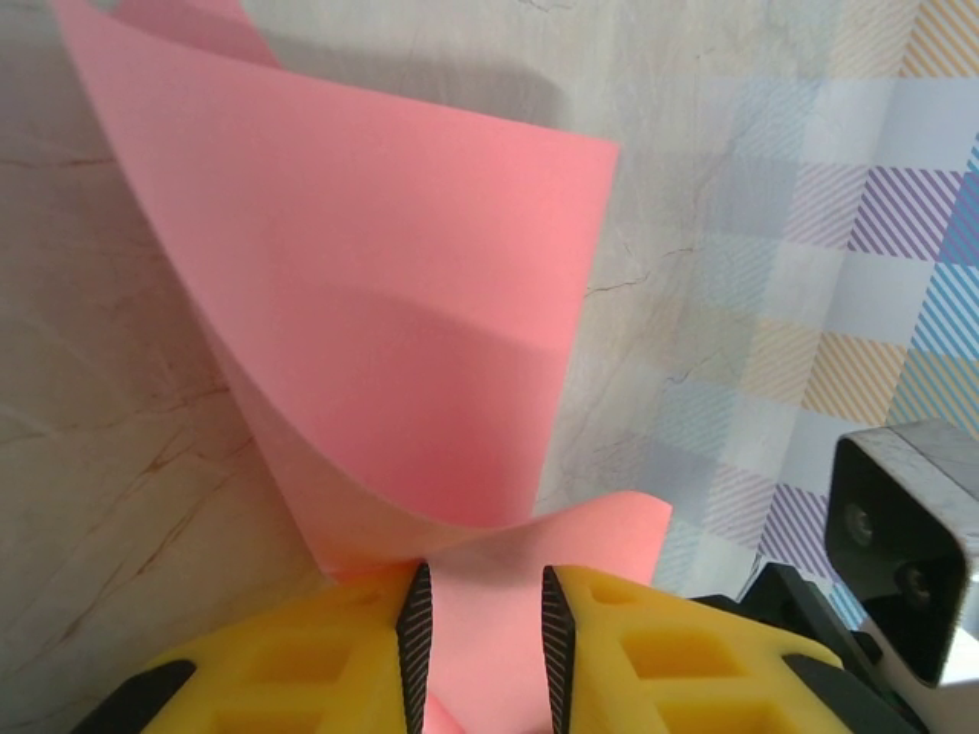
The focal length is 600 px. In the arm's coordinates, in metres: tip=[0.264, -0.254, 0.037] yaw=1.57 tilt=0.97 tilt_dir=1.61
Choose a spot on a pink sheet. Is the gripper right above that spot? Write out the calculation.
Pink sheet: pixel (378, 253)
Where the gripper would land: (394, 550)
Error right in the image ≈ 0.001 m
Error up in the image ≈ 0.051 m
Image right, in the arm's axes = (cos(yaw), sin(yaw)) = (cos(1.57), sin(1.57)) = (0.001, 1.000)
Image up, in the arm's axes = (-sin(yaw), cos(yaw)) = (-1.000, 0.001)
Move = error right * image right + error up * image up = 0.001 * (0.001, 1.000) + 0.051 * (-1.000, 0.001) = (-0.051, 0.001) m
Goal = tip + move = (0.264, -0.254) + (-0.051, 0.001) = (0.213, -0.253) m
Length of the move = sqrt((-0.051)^2 + 0.001^2) = 0.051 m
Lined up (within 0.02 m)? 0.051 >= 0.02, so no
